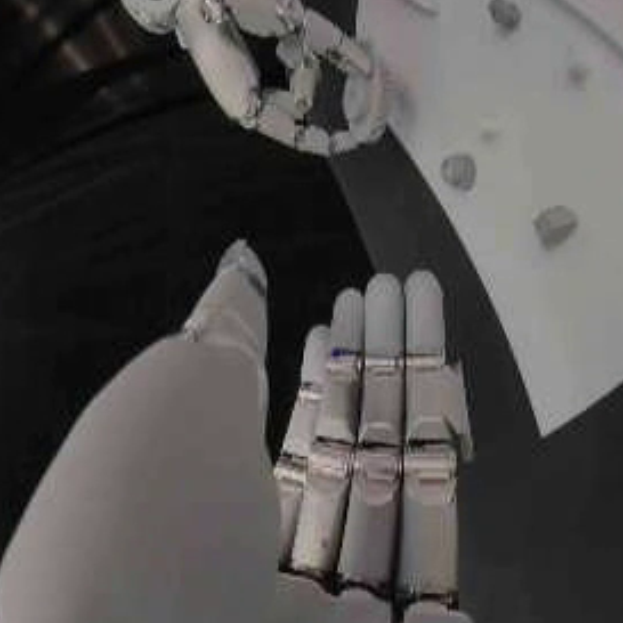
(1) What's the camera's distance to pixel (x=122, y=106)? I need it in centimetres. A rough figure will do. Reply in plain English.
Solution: About 125 centimetres.
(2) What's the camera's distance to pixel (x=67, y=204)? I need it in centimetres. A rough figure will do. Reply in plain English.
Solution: About 95 centimetres.
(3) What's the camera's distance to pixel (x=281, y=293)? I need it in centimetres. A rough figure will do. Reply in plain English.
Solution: About 82 centimetres.
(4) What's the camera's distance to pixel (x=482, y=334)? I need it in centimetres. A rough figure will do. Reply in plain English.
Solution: About 25 centimetres.
